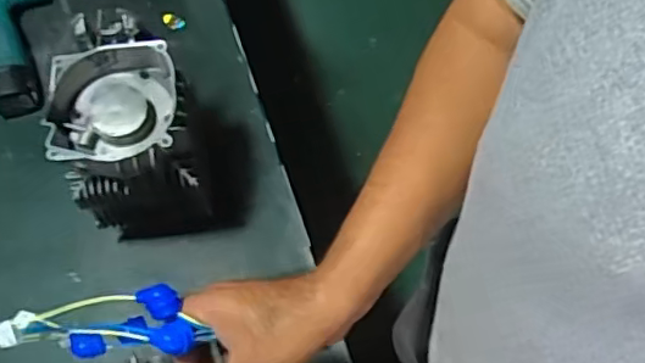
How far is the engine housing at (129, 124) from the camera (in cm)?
69.0
